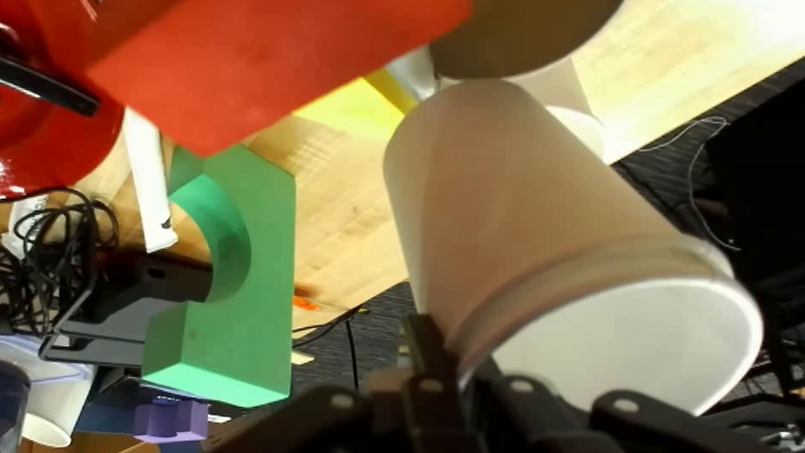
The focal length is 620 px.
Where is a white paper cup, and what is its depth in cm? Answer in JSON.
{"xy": [564, 287], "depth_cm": 12.8}
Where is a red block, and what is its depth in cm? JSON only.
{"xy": [216, 53], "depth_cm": 12.7}
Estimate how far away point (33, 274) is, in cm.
47.6
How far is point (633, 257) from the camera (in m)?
0.13
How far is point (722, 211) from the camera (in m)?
2.22
